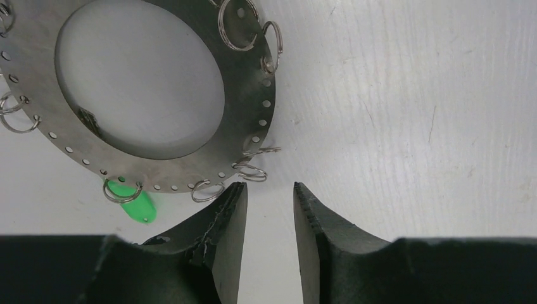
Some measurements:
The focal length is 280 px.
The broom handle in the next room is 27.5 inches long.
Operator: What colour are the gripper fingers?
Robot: black
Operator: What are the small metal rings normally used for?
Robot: holding keys or tags
Operator: What forward advance puts the fingertips level with the green key tag at (130,206), in centimetres?
Robot: Approximately 2.0 cm.
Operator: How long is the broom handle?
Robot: The broom handle is 27.5 inches long.
Operator: What lateral offset do the fingertips have to make up to be aligned with the green key tag at (130,206), in centimetres?
Robot: Around 10.6 cm to the left.
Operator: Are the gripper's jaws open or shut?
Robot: open
